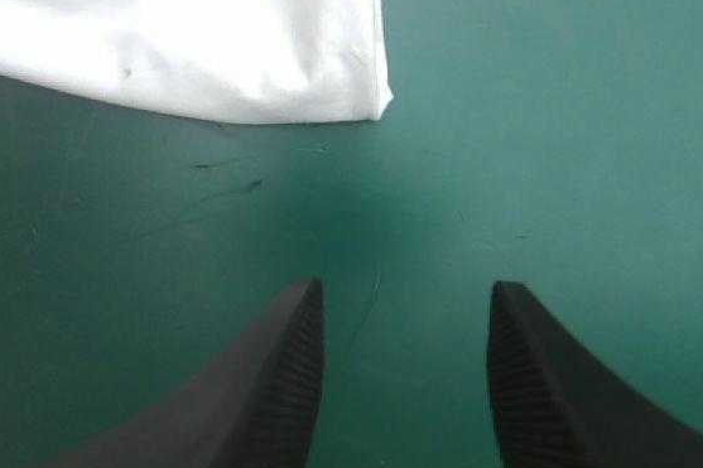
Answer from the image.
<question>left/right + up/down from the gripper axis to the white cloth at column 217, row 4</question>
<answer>Go 6.4cm to the left and 4.8cm up.</answer>
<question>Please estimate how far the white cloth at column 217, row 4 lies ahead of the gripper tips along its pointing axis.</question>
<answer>The white cloth at column 217, row 4 is 11.5cm ahead.</answer>
